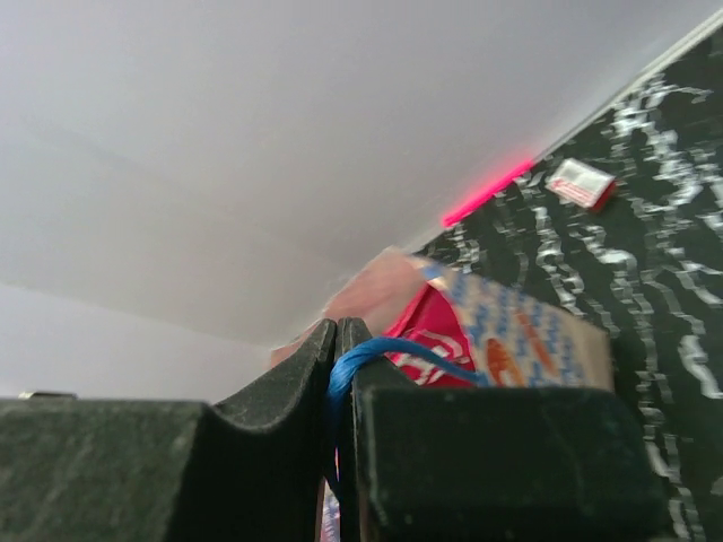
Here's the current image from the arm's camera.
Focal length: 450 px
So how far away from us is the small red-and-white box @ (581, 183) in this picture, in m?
roughly 0.479 metres

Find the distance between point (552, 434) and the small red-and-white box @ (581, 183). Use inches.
roughly 20.1 inches

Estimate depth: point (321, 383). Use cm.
roughly 10.8 centimetres

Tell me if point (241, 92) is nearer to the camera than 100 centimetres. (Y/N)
Y

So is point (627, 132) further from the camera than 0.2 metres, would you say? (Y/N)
Y

